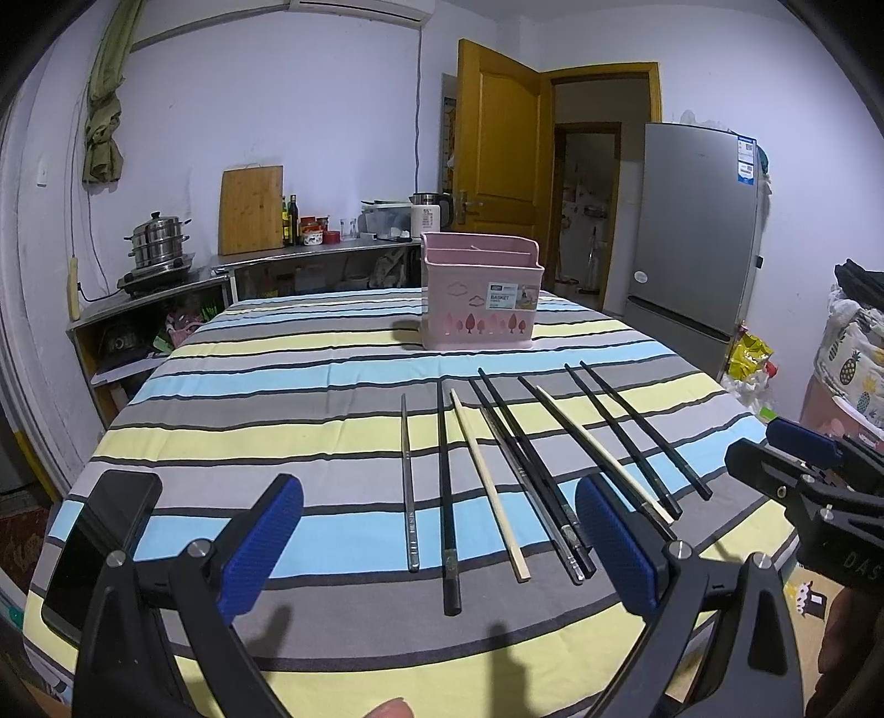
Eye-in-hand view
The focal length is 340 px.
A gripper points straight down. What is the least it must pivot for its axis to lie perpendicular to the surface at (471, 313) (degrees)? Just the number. 89
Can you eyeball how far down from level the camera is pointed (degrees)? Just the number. 26
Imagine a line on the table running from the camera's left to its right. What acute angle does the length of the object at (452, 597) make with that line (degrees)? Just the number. 88
